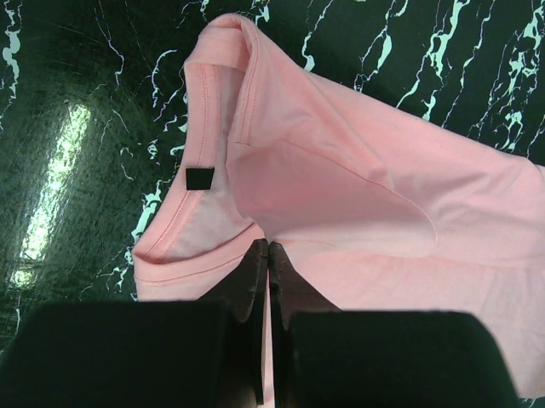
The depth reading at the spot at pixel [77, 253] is 9.0 inches.
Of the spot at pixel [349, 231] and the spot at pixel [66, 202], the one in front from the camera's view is the spot at pixel [66, 202].
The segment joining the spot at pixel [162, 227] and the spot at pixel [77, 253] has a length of 2.4 inches.
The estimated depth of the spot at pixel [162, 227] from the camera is 9.5 inches.
